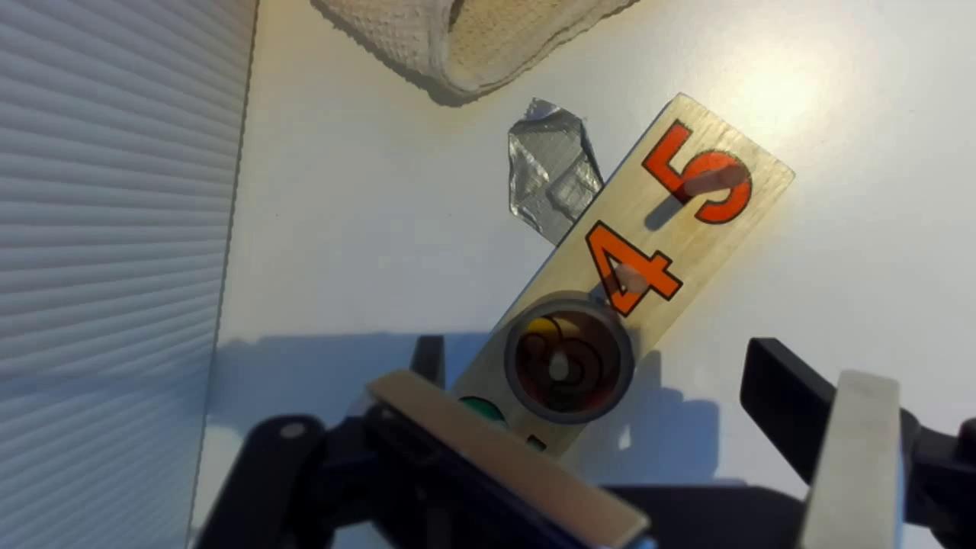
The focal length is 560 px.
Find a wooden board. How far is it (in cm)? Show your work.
Location: (686, 237)
Endpoints: (565, 237), (673, 321)
Span in the image = √((673 - 565)² + (321 - 237)²) = 137 px
Actual span ≈ 5.4 cm
Depth = focal length · actual span / span in the image = 560 · 5.4 / 137 = 22.1 cm
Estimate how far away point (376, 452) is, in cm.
10.8
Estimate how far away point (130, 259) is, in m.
0.20
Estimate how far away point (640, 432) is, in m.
0.23
